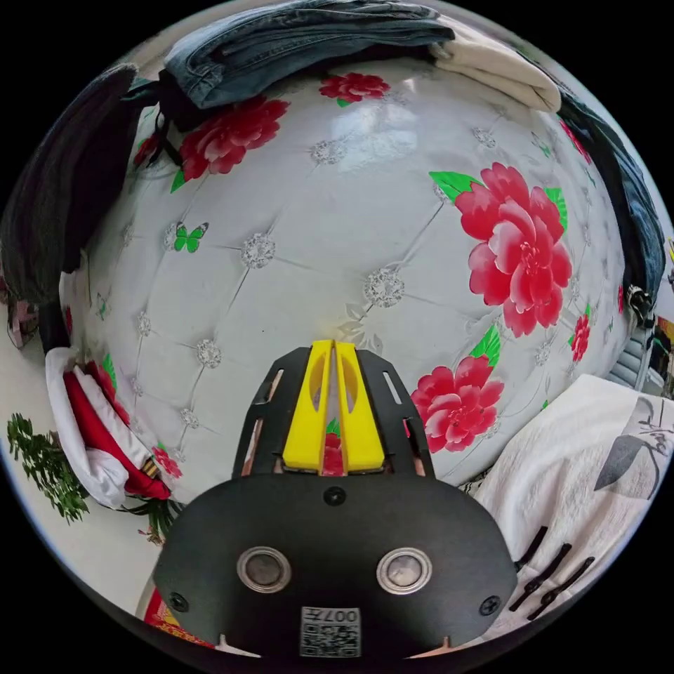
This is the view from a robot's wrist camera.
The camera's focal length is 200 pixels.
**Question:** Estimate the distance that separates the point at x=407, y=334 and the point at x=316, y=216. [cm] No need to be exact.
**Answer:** around 15 cm

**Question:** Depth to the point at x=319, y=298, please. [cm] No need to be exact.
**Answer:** around 19 cm

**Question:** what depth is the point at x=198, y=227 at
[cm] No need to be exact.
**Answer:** around 17 cm

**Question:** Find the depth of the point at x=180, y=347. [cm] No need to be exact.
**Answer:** around 21 cm

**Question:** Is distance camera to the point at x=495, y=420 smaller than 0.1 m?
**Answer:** nope

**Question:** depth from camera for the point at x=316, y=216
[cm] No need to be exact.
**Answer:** around 17 cm

